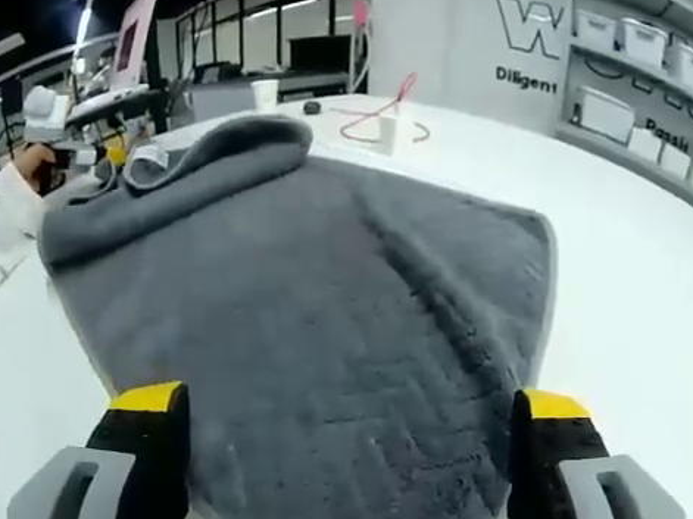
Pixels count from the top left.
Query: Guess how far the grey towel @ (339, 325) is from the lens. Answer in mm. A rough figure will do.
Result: 172 mm
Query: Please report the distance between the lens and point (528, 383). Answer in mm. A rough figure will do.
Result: 137 mm
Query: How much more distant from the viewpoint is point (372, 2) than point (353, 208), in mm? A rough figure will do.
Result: 1710 mm
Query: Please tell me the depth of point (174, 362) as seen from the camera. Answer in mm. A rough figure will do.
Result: 143 mm
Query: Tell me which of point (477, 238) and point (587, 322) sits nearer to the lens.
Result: Point (587, 322)
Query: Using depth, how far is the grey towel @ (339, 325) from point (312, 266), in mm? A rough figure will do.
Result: 56 mm
